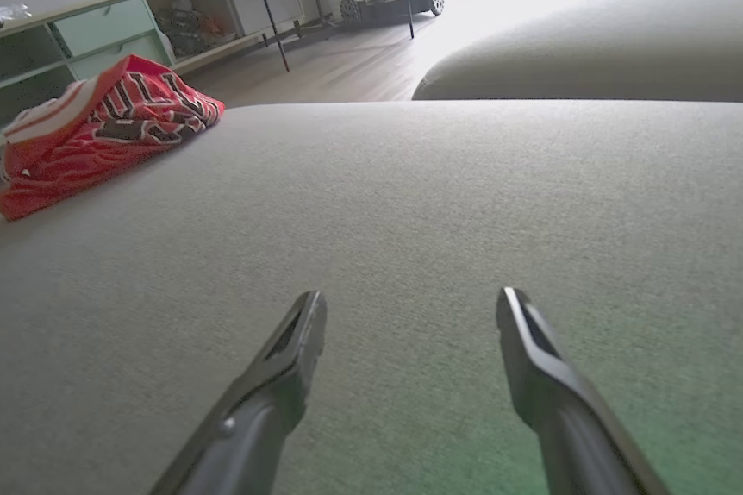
Query: How far from the pale cushion at (681, 21) is the red garment at (129, 113)?
Result: 63.1 centimeters
Query: Please tell me how long the red garment is.
Result: 18.0 centimeters
Query: Depth check: which is nearer the camera, the pale cushion at (681, 21) or the red garment?
Result: the red garment
